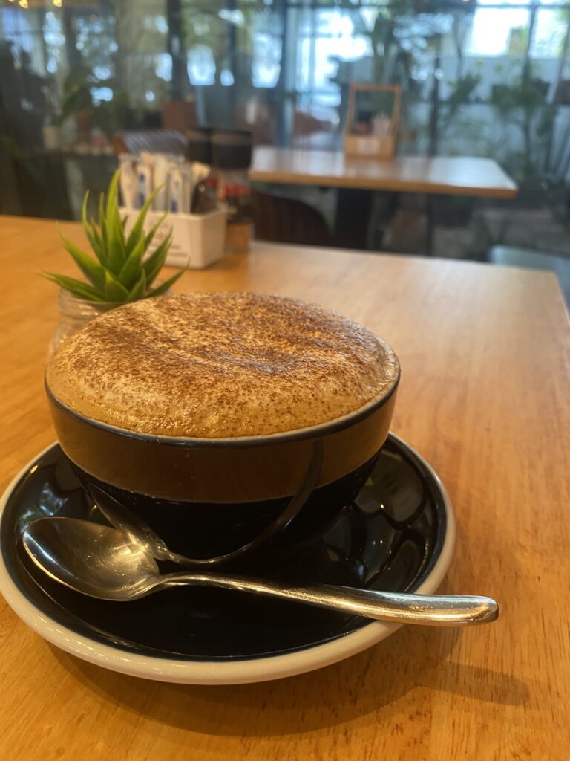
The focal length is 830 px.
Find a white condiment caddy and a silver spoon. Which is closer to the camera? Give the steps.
White condiment caddy: at (186, 235), depth ≈ 67.4 cm
Silver spoon: at (140, 574), depth ≈ 27.1 cm
Depths: 27.1 < 67.4
Closer to the camera: silver spoon
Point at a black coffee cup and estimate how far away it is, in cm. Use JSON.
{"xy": [228, 478], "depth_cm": 24.8}
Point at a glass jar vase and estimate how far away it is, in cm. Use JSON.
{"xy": [74, 316], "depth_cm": 43.2}
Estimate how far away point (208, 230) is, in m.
0.682
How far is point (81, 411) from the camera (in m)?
0.259
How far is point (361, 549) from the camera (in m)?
0.298
